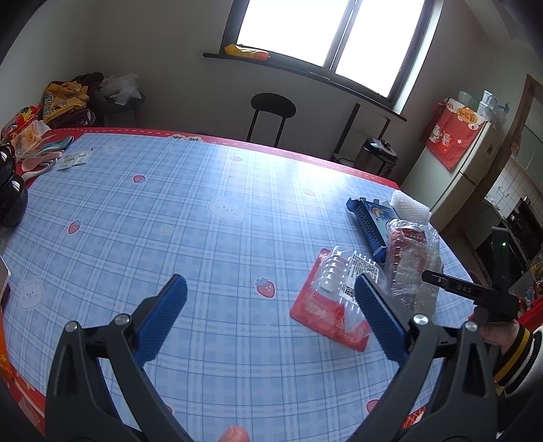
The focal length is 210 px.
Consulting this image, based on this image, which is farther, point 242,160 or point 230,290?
point 242,160

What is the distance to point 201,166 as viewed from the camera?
1.364 feet

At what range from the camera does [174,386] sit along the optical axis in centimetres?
14.7

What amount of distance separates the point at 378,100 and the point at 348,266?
1680mm

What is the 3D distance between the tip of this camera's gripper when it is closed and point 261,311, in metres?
0.138

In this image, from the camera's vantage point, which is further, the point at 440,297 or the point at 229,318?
the point at 440,297

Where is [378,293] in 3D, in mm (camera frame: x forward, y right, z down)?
(85, 50, 35)

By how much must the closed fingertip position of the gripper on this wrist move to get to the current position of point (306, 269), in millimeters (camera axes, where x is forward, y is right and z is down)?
(175, 52, 42)

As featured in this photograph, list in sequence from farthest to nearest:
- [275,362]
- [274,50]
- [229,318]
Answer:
1. [274,50]
2. [229,318]
3. [275,362]

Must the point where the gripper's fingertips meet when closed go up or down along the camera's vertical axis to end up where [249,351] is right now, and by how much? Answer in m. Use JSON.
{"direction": "down", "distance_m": 0.115}

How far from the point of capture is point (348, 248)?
1.189ft

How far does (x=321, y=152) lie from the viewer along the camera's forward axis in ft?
4.983

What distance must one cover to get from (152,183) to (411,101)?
6.161 ft

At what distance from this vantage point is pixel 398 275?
0.278 metres

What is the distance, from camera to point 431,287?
0.259m

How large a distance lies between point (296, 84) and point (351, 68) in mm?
524

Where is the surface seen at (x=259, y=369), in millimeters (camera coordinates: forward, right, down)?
(188, -14, 167)

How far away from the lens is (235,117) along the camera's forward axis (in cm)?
118.3

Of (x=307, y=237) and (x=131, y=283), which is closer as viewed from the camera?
(x=131, y=283)

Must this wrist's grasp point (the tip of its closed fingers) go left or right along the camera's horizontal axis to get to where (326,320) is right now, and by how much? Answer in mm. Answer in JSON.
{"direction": "right", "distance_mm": 71}

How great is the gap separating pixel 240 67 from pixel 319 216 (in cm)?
104.5

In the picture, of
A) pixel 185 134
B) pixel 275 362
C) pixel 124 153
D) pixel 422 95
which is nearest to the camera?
pixel 275 362

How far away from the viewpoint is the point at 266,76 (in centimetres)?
101.9

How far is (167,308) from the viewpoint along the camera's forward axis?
8.2cm

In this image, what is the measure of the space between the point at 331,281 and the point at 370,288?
159 mm

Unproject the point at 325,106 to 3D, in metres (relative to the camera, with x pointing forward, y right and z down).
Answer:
(1.229, 0.359, -0.753)

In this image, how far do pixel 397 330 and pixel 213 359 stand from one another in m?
0.198
